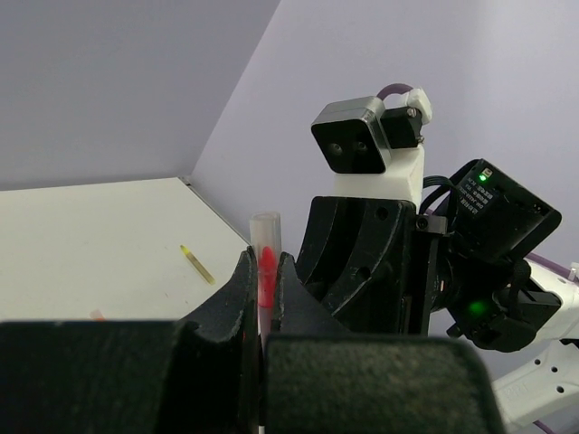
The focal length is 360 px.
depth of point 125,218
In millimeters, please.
~687 millimeters
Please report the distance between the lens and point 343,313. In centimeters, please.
~17.1 centimeters
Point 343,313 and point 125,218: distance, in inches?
~24.5 inches
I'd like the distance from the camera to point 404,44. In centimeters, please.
~69.5 centimeters
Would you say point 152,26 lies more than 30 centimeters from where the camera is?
yes
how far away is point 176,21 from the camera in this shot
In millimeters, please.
~622 millimeters
